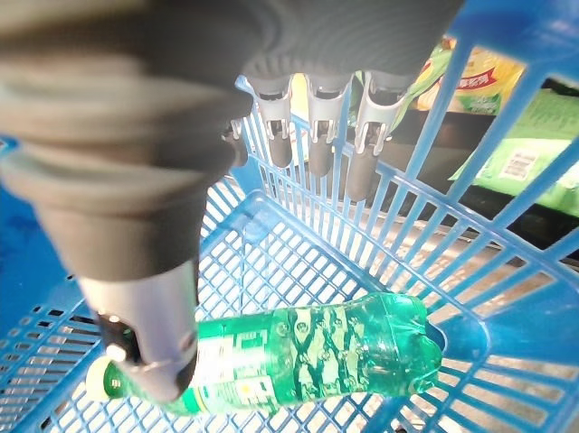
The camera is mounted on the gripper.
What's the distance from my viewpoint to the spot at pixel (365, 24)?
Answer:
~2.4 inches
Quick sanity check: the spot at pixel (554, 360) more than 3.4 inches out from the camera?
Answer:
yep
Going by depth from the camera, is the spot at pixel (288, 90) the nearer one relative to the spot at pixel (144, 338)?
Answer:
nope
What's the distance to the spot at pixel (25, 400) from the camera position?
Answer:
~10.2 inches
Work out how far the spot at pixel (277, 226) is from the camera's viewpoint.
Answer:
~13.0 inches
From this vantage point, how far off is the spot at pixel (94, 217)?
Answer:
~2.3 inches
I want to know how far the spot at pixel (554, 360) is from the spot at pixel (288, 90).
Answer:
~8.2 inches
